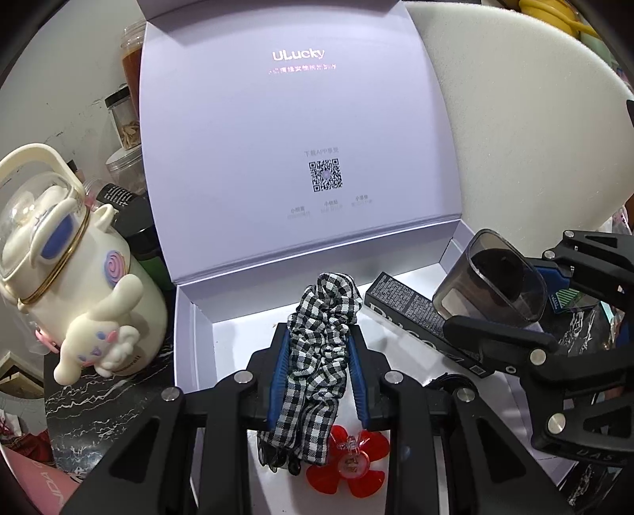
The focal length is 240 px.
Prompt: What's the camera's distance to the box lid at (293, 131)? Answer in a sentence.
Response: The camera is separated from the box lid at (293, 131) by 0.130 metres.

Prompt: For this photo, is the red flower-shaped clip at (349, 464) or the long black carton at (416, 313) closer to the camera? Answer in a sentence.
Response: The nearer to the camera, of the red flower-shaped clip at (349, 464) and the long black carton at (416, 313), is the red flower-shaped clip.

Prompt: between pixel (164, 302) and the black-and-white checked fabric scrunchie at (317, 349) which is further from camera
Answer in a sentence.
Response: Of the two, pixel (164, 302) and the black-and-white checked fabric scrunchie at (317, 349), the farther is pixel (164, 302).

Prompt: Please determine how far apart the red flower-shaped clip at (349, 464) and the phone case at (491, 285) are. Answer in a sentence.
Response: The real-world distance between the red flower-shaped clip at (349, 464) and the phone case at (491, 285) is approximately 0.115 metres.

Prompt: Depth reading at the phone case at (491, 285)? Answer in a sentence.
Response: The phone case at (491, 285) sits 0.092 metres from the camera.

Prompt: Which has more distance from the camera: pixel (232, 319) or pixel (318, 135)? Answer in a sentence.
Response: When pixel (318, 135) and pixel (232, 319) are compared by camera distance, the farther is pixel (232, 319).

